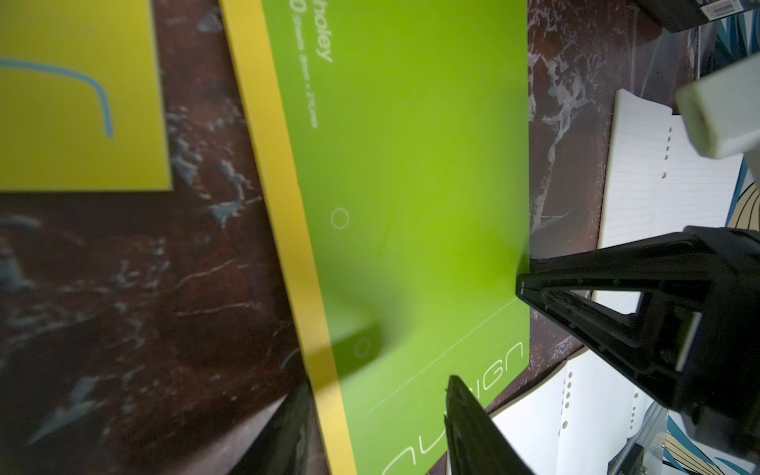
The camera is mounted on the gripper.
[INFO] the notebook at x=669, y=189 side relative to gripper (left/right): right
[INFO] gripper tip distance to the page at x=529, y=421 (cm): 18.6
[INFO] TCP to the green cover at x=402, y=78 along tool axis (cm): 5.7
[INFO] the green cover vertical alignment error from the tool axis, hand camera (cm): up: 9.3
